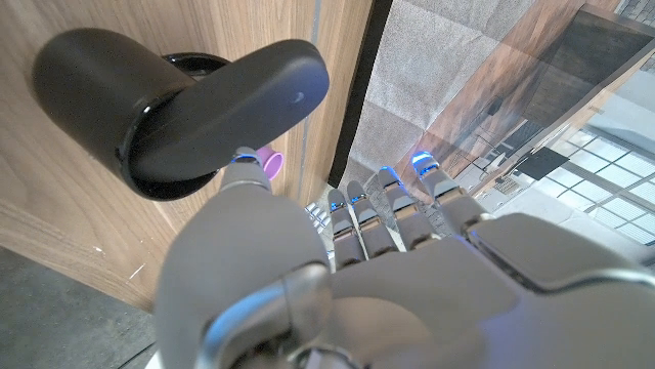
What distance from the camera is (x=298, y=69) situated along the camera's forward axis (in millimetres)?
136

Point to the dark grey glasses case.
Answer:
(219, 113)

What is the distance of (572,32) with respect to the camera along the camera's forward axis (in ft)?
1.285

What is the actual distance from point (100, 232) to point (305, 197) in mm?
674

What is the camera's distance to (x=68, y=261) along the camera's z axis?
0.814 feet

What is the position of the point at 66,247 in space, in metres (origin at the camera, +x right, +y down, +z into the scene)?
(-0.277, 0.050, 0.240)

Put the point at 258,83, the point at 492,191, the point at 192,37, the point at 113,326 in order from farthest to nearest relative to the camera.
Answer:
the point at 113,326 > the point at 492,191 > the point at 192,37 > the point at 258,83

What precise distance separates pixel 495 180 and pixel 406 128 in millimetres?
271

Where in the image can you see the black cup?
[87, 87]

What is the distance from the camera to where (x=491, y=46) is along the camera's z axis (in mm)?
458

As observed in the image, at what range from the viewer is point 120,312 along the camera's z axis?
2.403ft

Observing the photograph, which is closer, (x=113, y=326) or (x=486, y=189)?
(x=486, y=189)

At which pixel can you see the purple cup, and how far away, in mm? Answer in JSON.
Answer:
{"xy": [269, 161], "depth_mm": 434}

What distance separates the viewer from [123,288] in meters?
0.334

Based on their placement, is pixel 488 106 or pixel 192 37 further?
pixel 488 106

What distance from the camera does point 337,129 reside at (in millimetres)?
822

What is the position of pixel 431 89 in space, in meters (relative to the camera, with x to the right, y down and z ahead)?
(0.257, -0.243, 0.566)

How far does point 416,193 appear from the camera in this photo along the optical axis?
792 millimetres

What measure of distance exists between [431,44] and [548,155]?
0.352m

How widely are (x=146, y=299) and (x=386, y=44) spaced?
0.704 meters
